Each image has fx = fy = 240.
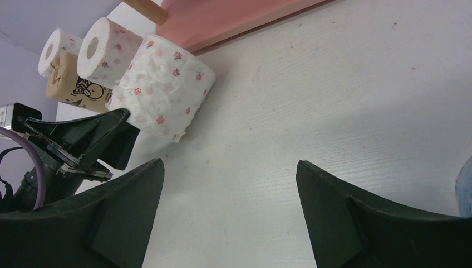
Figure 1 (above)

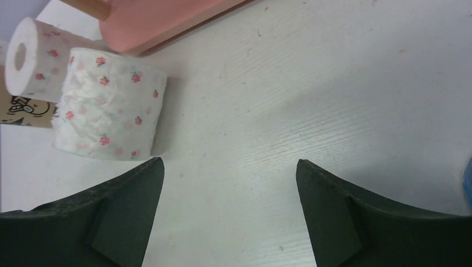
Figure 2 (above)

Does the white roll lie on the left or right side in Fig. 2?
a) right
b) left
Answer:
b
